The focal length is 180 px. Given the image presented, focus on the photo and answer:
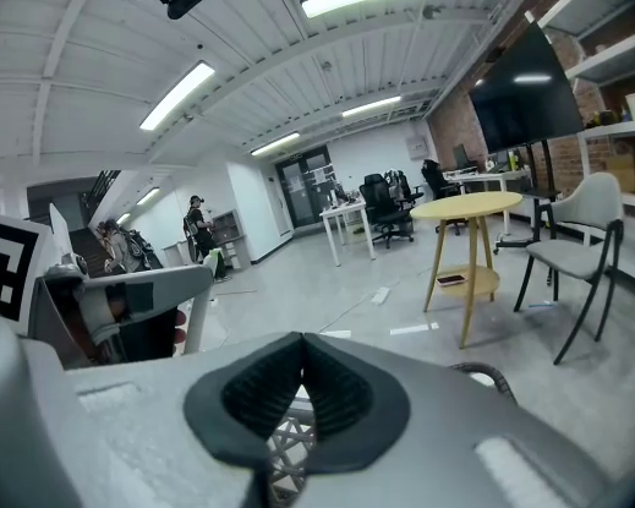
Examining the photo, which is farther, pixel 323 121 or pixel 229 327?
pixel 323 121

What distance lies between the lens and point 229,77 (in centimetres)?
165.9

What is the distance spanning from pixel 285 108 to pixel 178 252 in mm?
4356

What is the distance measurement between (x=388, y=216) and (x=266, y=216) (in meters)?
3.151

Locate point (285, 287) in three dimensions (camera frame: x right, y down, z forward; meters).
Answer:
(-0.409, 0.432, 2.353)

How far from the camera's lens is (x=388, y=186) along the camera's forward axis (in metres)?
2.946

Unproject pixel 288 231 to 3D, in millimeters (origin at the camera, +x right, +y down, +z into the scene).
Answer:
(-918, -688, 5679)

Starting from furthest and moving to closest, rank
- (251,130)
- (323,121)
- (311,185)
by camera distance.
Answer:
(311,185) > (323,121) > (251,130)

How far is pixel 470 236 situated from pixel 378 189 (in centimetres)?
246.9

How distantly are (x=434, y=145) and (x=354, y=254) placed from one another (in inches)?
161.13

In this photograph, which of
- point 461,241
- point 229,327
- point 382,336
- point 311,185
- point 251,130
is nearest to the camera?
point 382,336

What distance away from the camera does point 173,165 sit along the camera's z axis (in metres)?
2.996

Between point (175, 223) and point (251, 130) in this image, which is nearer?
point (251, 130)

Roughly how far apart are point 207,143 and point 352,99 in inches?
128.10

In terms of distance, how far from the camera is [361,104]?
3.077m

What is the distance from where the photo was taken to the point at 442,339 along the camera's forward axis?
0.923m

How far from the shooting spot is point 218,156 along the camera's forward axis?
338.8 centimetres

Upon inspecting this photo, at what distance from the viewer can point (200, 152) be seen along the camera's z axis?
3375 mm

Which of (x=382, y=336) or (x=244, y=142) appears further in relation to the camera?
(x=244, y=142)

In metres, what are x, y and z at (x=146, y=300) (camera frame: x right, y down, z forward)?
(-0.113, 0.033, 0.093)

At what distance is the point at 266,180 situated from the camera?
4.865m

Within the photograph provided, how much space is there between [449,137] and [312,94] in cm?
318.2

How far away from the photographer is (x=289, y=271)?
295.2cm
